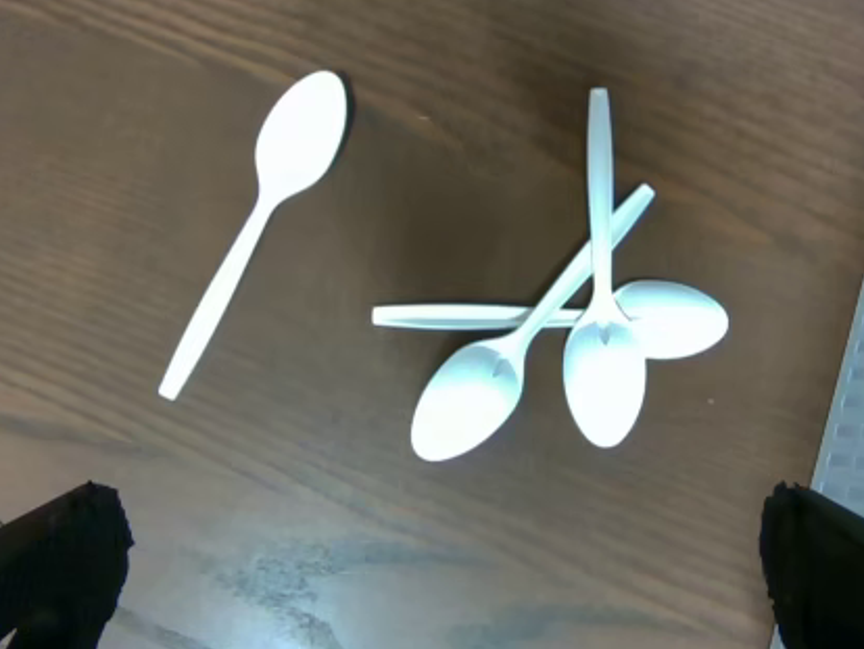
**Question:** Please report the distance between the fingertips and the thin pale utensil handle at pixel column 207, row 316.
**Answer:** 24.6 cm

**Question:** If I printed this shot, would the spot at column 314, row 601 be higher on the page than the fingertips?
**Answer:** no

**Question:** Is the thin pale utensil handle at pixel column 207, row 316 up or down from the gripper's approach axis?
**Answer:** down

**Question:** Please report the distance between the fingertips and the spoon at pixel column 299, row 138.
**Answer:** 25.8 cm

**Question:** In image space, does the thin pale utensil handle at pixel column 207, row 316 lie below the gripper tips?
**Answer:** no

